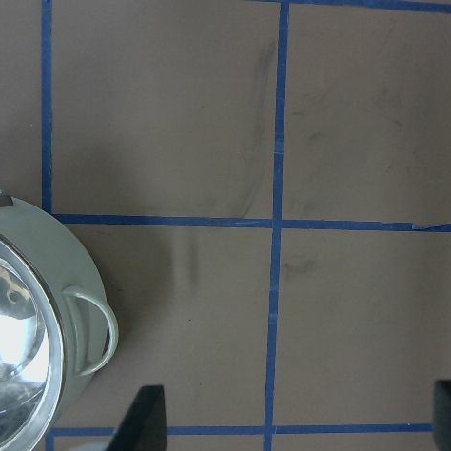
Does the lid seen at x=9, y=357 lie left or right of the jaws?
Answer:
left
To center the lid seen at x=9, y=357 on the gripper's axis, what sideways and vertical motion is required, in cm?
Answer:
24.9 cm to the left, 8.5 cm down
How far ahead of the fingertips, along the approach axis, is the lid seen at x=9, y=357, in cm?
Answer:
24.4 cm
